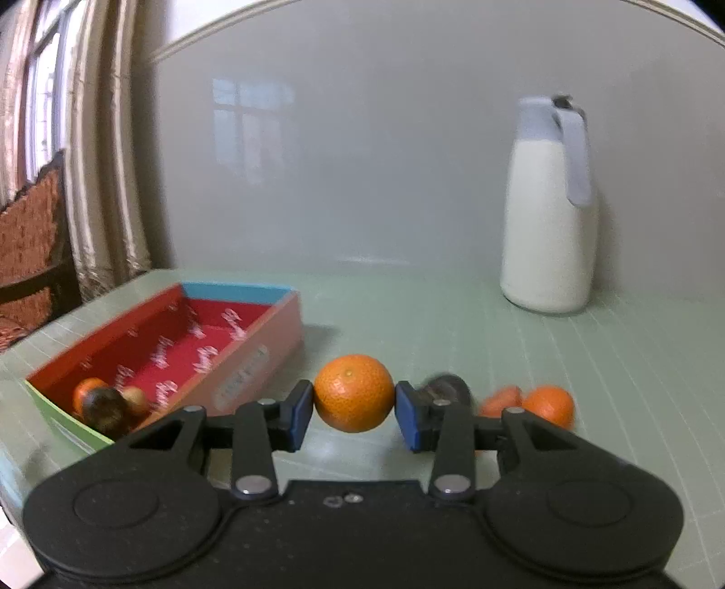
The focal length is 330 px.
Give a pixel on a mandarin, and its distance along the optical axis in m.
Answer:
(354, 392), 0.126 m

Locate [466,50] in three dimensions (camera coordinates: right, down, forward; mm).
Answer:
(171, -396, 385)

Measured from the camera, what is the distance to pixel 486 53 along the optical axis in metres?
0.376

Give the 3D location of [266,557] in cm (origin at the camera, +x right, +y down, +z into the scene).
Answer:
(-1.3, 3.7, 3.9)

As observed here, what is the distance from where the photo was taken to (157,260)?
29.61 inches

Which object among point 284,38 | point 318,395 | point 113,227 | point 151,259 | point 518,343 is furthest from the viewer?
point 151,259

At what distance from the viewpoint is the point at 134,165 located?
66.9 cm

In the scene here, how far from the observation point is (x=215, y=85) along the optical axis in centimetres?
53.4

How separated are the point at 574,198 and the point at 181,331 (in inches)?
18.44

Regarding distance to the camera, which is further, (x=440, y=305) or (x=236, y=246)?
(x=236, y=246)

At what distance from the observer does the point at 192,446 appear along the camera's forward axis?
0.069 m

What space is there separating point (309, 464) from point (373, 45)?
57.9 cm

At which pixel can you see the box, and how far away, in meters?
(254, 363), 0.263 meters

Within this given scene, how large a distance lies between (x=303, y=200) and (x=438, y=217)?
9.29 inches

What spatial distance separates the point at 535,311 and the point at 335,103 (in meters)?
0.445

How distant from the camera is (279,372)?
1.004ft

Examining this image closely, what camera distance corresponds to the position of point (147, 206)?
0.701m

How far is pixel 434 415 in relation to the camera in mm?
98

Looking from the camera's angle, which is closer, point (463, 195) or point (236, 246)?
point (463, 195)

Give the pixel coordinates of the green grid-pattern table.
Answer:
[453,317]
